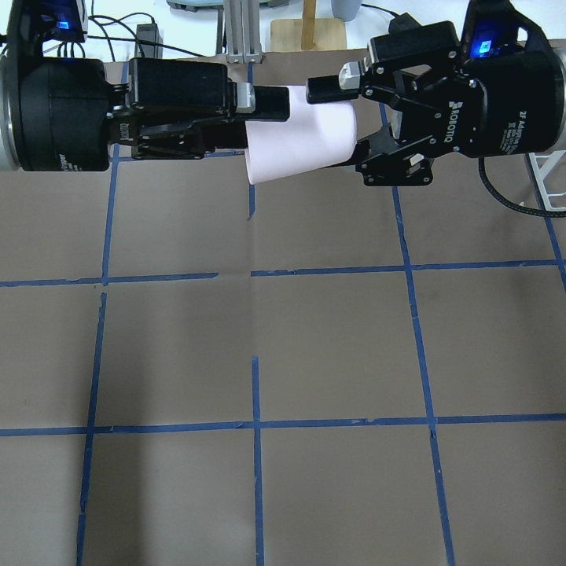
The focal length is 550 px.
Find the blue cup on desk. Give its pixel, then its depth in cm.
(343, 10), 118.1 cm
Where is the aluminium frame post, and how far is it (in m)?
(242, 17), 0.974 m
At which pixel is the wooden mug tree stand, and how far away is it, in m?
(306, 32), 1.141 m
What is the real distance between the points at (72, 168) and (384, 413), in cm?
58.1
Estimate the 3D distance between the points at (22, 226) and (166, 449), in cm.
46.2
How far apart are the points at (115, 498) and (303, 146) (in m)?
0.57
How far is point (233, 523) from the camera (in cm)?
73.0
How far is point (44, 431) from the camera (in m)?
0.80
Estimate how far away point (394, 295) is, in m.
0.86
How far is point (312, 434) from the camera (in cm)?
77.5
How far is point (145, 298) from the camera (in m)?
0.87
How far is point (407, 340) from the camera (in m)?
0.83
